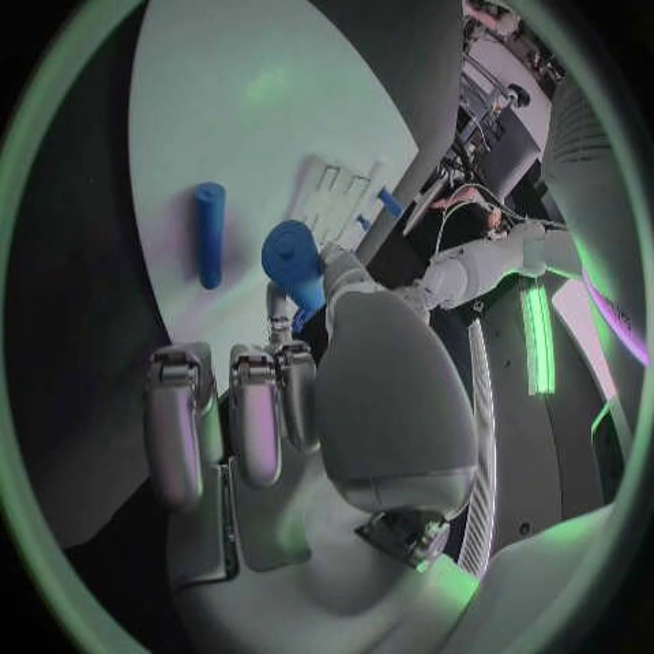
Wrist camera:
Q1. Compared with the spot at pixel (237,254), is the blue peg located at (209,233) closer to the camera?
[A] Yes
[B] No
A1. A

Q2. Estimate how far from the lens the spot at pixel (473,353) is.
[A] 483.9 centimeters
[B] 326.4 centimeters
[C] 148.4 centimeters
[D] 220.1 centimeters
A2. D

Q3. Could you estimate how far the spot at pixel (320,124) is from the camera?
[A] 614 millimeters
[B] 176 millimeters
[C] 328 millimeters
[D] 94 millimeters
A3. D

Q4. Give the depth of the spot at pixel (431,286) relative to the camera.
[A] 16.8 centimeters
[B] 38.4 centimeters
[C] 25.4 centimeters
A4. B

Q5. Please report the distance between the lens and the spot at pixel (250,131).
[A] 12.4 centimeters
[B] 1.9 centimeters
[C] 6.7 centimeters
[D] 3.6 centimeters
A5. C

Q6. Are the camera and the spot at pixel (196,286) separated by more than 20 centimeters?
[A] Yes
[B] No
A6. B

